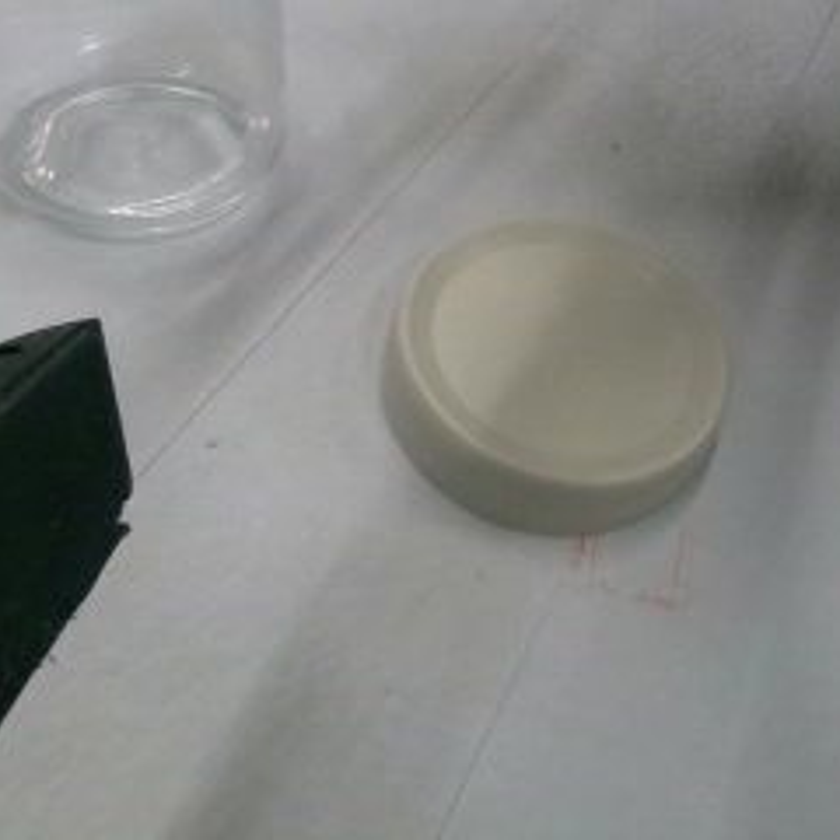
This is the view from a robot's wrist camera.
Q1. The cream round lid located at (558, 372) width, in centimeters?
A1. 8.1 cm.

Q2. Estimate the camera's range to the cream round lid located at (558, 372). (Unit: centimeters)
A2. 17.4 cm.

